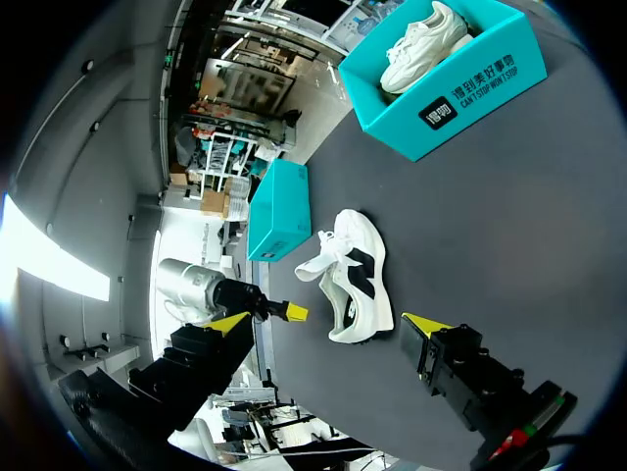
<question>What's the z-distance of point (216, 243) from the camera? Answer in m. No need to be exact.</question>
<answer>Somewhere near 4.25 m.</answer>
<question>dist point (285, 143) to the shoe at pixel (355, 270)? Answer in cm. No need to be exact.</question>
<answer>I'd say 327 cm.</answer>
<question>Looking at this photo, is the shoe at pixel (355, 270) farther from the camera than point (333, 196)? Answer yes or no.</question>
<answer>no</answer>
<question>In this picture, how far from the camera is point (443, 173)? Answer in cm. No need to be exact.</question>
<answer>I'd estimate 31 cm.</answer>
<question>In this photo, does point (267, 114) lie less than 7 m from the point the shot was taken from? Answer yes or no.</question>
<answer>yes</answer>
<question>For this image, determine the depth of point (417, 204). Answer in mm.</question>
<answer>355 mm, roughly.</answer>
